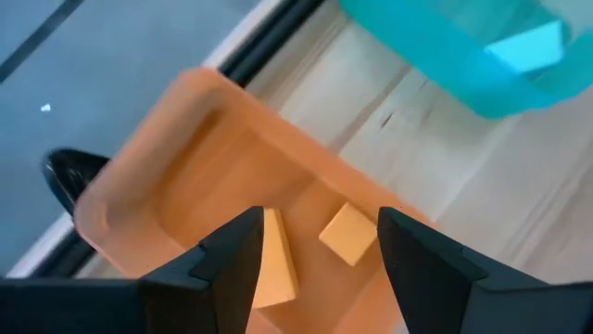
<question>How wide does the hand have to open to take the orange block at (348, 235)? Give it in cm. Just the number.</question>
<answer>2.8</answer>
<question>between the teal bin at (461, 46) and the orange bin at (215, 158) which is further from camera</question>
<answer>orange bin</answer>
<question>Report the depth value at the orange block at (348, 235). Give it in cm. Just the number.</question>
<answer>19.5</answer>
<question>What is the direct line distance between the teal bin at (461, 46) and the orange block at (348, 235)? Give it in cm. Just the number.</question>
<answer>13.5</answer>
